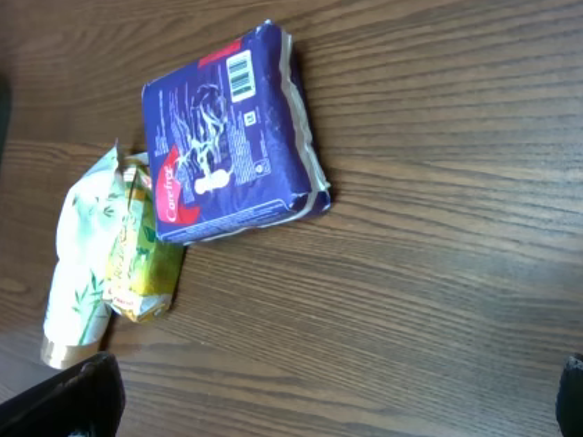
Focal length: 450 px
Between pixel 172,347 and pixel 214,86, the one lying at greater depth is pixel 172,347.
Checking pixel 246,330 against pixel 414,312, the one with less depth is pixel 414,312.
Measured from the camera, pixel 89,149 is 48 cm away.
Pixel 214,86 lies at a distance from pixel 414,312 of about 20 cm.
Relative to the camera, pixel 160,249 sits at a depth of 37 cm.
The distance from the camera to pixel 279,133 comes out to 29 cm.
Pixel 279,133 lies at a distance from pixel 172,347 of about 23 cm.
